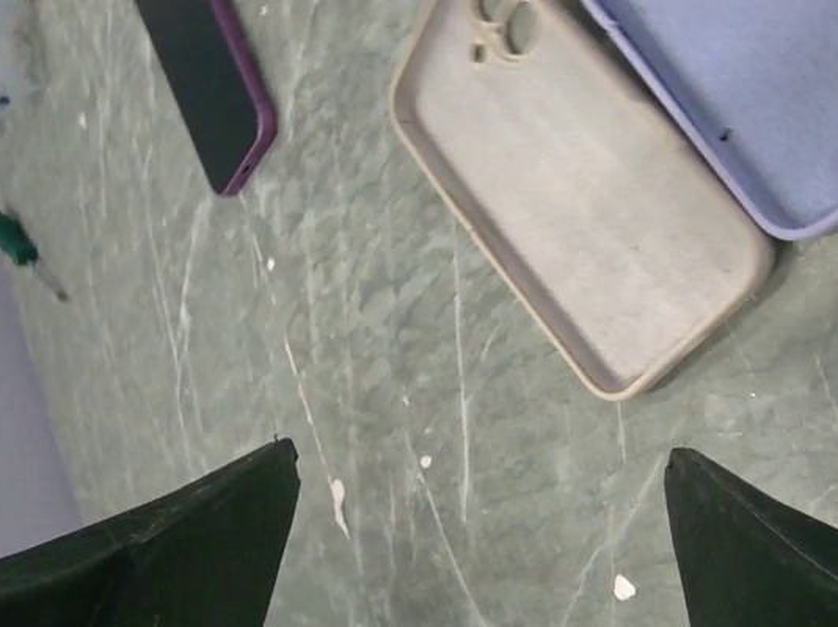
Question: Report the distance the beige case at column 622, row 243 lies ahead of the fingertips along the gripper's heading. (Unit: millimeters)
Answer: ~89 mm

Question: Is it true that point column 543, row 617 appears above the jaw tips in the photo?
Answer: no

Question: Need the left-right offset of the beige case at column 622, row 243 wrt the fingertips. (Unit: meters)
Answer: right 0.043 m

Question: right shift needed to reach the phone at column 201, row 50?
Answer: no

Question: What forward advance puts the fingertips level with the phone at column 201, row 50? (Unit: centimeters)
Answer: ~26.9 cm

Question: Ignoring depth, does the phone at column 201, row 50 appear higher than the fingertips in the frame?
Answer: yes

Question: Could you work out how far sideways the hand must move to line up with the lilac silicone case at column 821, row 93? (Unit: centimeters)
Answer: right 8.4 cm

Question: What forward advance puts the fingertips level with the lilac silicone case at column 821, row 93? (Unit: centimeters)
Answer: ~8.0 cm

